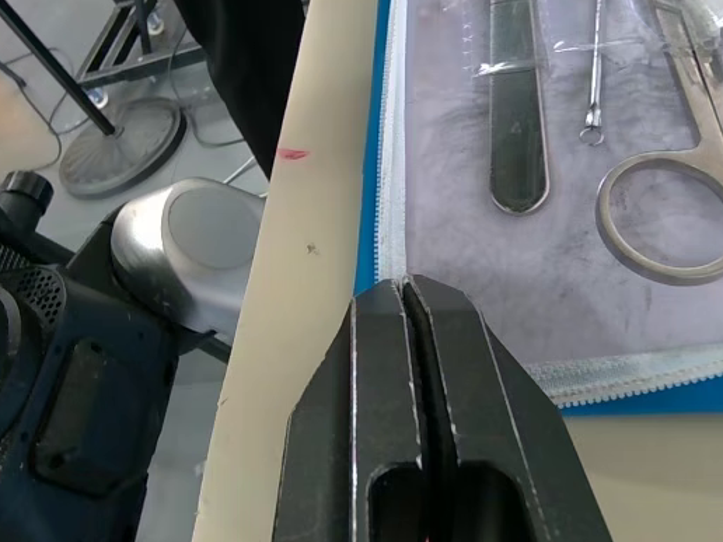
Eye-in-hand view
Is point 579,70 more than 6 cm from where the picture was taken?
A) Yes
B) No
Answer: A)
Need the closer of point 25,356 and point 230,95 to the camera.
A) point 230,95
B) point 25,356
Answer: B)
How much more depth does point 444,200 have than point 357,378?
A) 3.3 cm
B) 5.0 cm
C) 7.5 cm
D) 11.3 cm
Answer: B)
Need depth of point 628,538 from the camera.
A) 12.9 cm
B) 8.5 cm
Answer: B)
